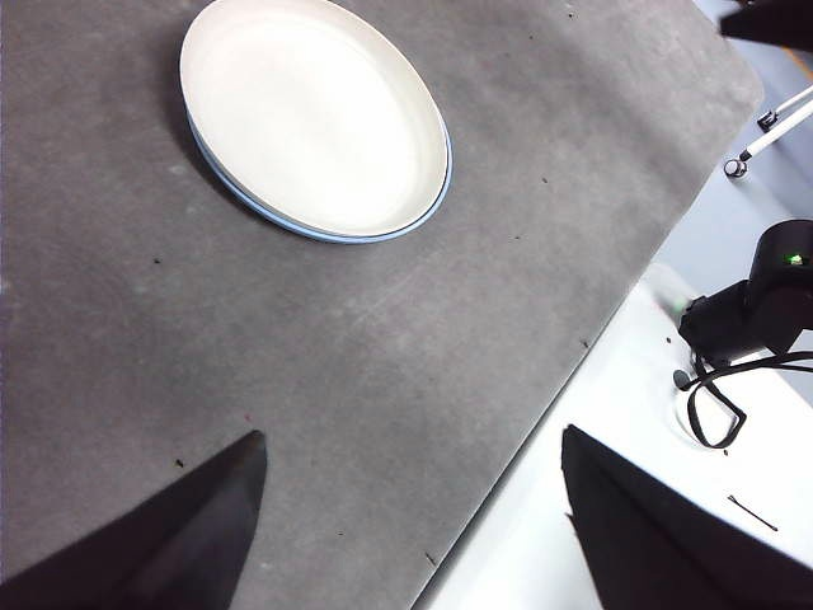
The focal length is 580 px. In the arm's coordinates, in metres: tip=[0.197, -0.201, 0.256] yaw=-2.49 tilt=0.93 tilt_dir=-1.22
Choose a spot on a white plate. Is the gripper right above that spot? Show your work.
White plate: at (311, 115)
Going straight down, the gripper lands at: (257, 559)
Offset right in the picture ≈ -0.004 m
Offset up in the picture ≈ 0.311 m
Picture right, in the arm's axes = (cos(yaw), sin(yaw)) = (cos(-2.49), sin(-2.49)) = (-0.795, -0.606)
Picture up, in the arm's axes = (-sin(yaw), cos(yaw)) = (0.606, -0.795)
Move = offset right × picture right + offset up × picture up = -0.004 × (-0.795, -0.606) + 0.311 × (0.606, -0.795) = (0.192, -0.245) m
Goal = tip + move = (0.197, -0.201) + (0.192, -0.245) = (0.389, -0.446) m
Length of the move = √(0.192² + (-0.245)²) = 0.311 m
Lined up (within 0.02 m)? 0.311 ≥ 0.02, so no
